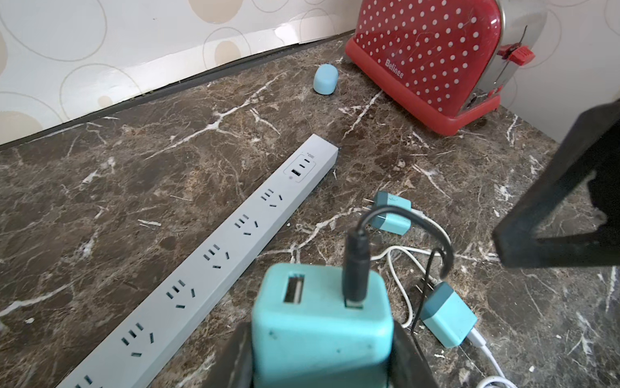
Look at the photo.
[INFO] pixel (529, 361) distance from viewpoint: 28.6 cm
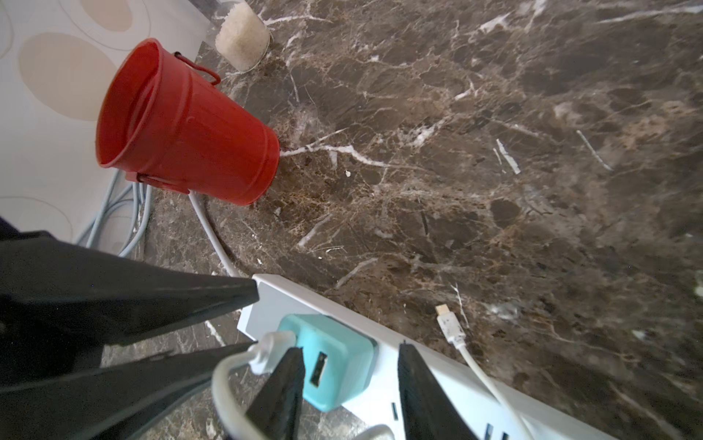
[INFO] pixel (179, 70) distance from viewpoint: 18.1 cm
